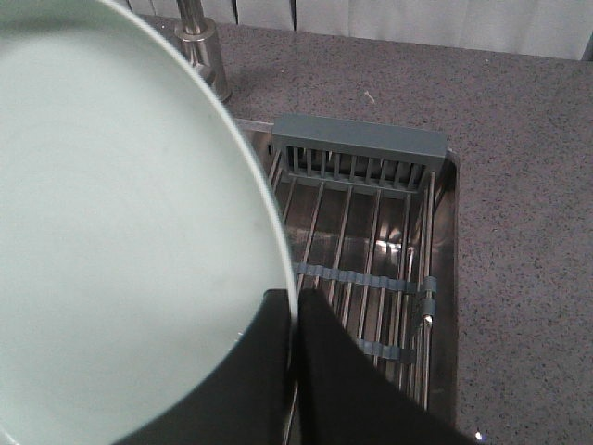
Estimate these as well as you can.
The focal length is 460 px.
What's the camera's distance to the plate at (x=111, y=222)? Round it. 15 centimeters
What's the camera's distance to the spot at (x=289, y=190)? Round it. 52 centimeters
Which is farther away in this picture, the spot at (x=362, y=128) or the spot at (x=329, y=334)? the spot at (x=362, y=128)
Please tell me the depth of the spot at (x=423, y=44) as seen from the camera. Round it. 59 centimeters
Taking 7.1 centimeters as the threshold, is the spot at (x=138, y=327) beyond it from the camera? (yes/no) yes
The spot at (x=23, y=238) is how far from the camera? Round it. 16 centimeters
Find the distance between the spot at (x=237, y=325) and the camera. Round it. 15 centimeters
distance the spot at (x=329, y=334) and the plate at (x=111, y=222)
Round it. 9 centimeters
